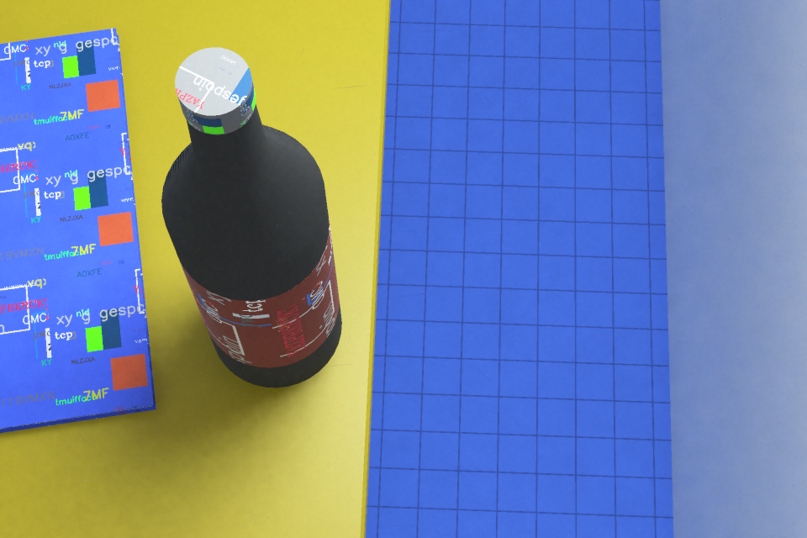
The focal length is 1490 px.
[request] Nearer to camera: the bottle at (251, 229), or the spot at (63, 243)?
(A) the spot at (63, 243) (B) the bottle at (251, 229)
[reply] B
[request] Work out whether the spot at (545, 76) or the spot at (28, 81) is the more distant one.
(A) the spot at (545, 76) (B) the spot at (28, 81)
[reply] A
[request] Find the depth of the spot at (35, 379).
(A) 3063 mm (B) 844 mm (C) 1608 mm
[reply] B
[request] What's the camera depth reading for the spot at (17, 72)?
(A) 913 mm (B) 497 mm (C) 148 mm (D) 271 mm
[reply] A
[request] how far apart the bottle at (251, 229) and the spot at (238, 345)
(A) 140 mm (B) 65 mm
[reply] A
[request] Which of the spot at (238, 345) and the spot at (204, 92) is at the greater distance from the camera?
(A) the spot at (204, 92) (B) the spot at (238, 345)
[reply] B
